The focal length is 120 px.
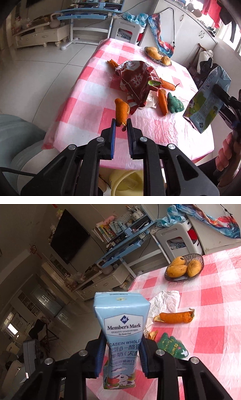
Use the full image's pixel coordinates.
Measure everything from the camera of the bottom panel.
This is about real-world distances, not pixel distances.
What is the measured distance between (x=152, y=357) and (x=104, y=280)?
66.34 inches

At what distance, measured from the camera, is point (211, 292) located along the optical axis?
7.99 inches

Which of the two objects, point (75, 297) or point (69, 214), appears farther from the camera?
point (75, 297)

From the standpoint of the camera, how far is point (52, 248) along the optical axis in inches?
87.28

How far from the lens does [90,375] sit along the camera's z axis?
0.205 ft

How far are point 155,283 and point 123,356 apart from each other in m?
0.336

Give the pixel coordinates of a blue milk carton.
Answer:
(121,333)

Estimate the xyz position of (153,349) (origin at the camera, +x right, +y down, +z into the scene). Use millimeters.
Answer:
(26, 38, 83)

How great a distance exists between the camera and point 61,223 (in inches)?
59.70

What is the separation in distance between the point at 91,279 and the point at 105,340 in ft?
6.183

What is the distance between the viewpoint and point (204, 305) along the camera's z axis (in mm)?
198

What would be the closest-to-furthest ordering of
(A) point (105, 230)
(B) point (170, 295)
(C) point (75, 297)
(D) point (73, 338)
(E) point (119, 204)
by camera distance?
(B) point (170, 295) → (E) point (119, 204) → (A) point (105, 230) → (D) point (73, 338) → (C) point (75, 297)

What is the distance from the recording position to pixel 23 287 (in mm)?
3504

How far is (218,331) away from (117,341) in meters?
0.180

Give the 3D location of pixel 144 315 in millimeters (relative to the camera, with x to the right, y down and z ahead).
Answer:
(18, 10, 83)

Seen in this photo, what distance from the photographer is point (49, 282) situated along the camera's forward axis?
12.600 feet

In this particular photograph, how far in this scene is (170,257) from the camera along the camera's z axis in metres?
1.104
